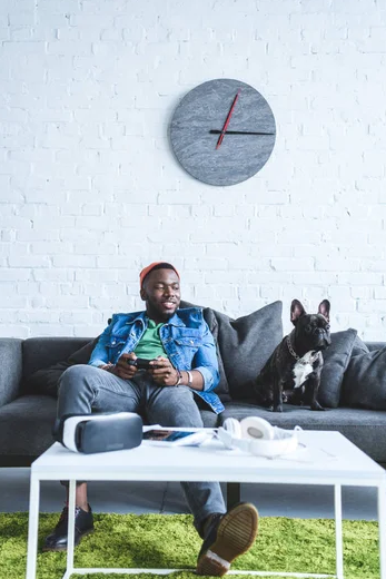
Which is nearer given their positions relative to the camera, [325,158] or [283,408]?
[283,408]

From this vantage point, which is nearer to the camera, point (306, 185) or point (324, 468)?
point (324, 468)

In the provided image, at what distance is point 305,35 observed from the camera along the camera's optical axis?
3771 mm

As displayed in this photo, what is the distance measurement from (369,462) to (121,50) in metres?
2.87

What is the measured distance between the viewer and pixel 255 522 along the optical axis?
166 centimetres

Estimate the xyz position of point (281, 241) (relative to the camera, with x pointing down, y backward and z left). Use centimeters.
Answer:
(-26, -375, -47)

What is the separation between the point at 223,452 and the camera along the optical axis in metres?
1.65

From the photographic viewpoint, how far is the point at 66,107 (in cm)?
376

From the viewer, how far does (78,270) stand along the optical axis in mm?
3726

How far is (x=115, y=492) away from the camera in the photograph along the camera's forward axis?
3.04 m

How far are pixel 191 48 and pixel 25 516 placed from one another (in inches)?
98.5

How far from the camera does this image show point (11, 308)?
372 centimetres

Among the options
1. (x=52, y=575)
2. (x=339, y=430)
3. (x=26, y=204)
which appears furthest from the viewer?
(x=26, y=204)

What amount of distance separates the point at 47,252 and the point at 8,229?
24cm

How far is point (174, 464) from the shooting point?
4.84 ft

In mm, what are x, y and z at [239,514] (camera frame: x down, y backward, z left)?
(529, -1672, -110)

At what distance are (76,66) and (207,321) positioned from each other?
5.26 feet

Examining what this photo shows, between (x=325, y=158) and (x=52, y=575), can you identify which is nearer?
(x=52, y=575)

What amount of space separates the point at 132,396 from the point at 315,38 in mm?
2284

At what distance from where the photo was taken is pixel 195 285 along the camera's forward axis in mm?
3739

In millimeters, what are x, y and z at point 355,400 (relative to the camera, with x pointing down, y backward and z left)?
(462, -2966, -678)

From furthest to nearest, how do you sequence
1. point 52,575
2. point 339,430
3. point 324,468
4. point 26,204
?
point 26,204, point 339,430, point 52,575, point 324,468

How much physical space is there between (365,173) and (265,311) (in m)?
1.03
